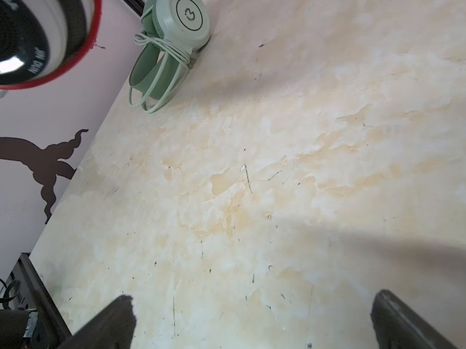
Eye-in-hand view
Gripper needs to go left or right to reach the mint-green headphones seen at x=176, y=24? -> It's left for the mint-green headphones seen at x=176, y=24.
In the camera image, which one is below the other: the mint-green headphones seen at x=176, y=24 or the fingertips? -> In the camera image, the fingertips are below the mint-green headphones seen at x=176, y=24.
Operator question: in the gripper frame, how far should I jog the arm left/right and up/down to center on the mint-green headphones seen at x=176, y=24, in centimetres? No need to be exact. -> You'd move 12 cm left and 10 cm up.
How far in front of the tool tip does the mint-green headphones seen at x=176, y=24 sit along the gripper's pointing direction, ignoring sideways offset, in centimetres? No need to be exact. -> That'd be 40 cm.
